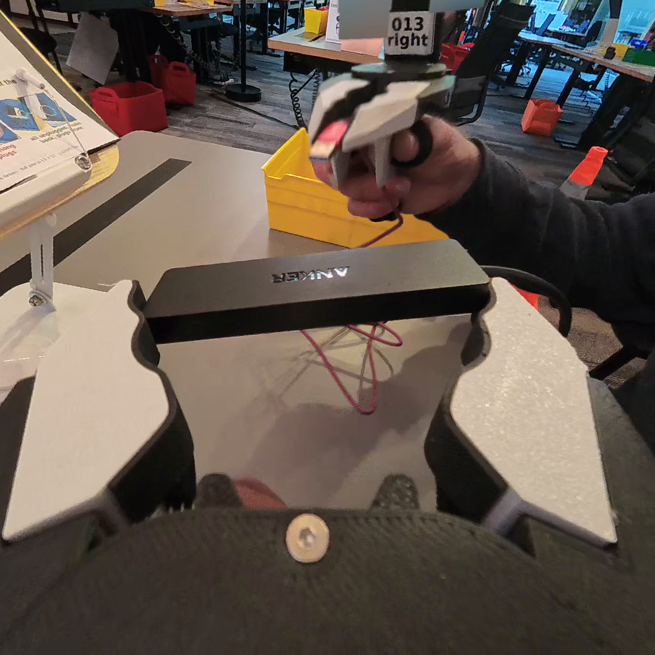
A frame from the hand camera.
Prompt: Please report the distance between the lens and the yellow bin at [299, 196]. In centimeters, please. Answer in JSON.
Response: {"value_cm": 48.9}

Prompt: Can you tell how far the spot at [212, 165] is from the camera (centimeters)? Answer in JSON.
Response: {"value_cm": 68.2}

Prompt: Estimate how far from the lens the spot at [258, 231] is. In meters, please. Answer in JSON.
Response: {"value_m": 0.541}

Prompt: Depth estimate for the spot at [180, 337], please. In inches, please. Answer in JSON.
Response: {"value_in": 4.3}

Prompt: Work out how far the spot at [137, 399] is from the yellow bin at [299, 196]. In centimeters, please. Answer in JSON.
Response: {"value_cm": 46.4}

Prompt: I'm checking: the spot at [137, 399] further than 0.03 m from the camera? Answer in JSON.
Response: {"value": true}

